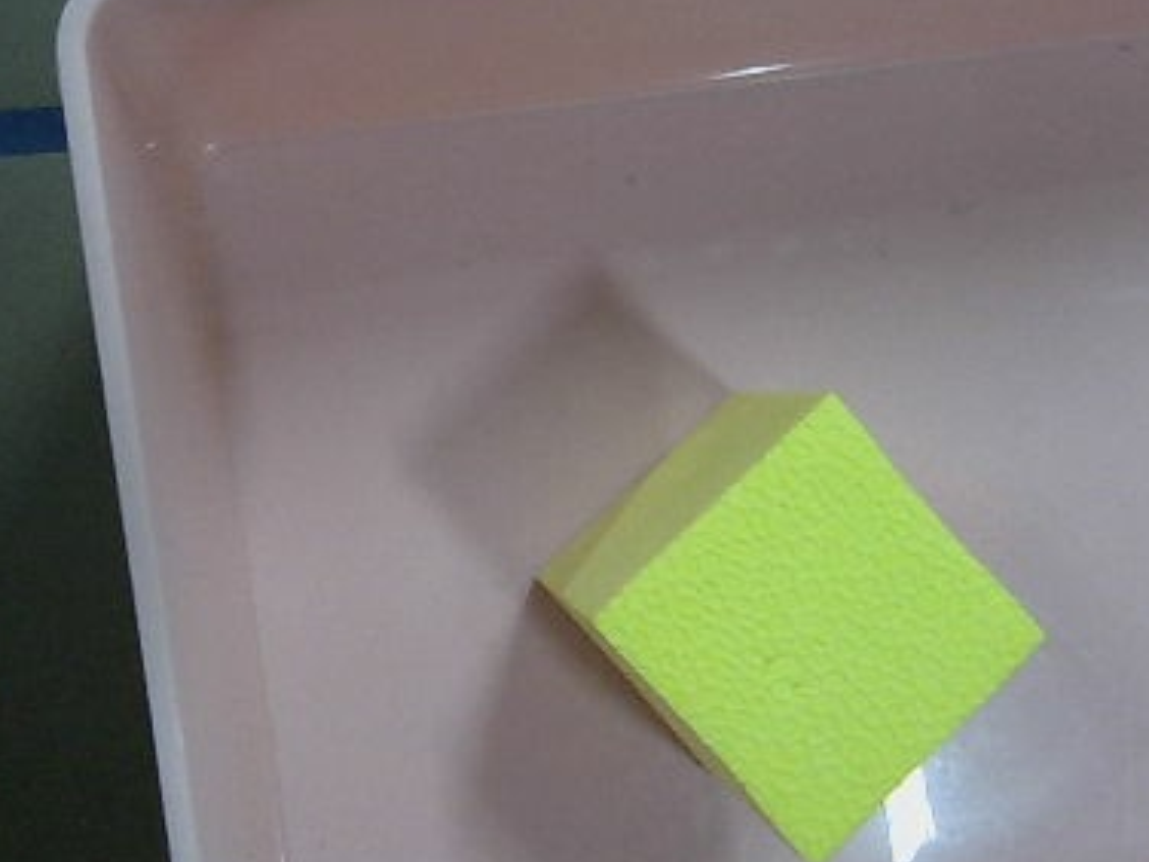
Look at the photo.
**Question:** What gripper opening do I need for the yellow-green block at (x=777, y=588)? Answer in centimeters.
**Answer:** around 7.9 cm

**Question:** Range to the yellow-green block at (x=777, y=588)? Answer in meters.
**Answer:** around 0.256 m

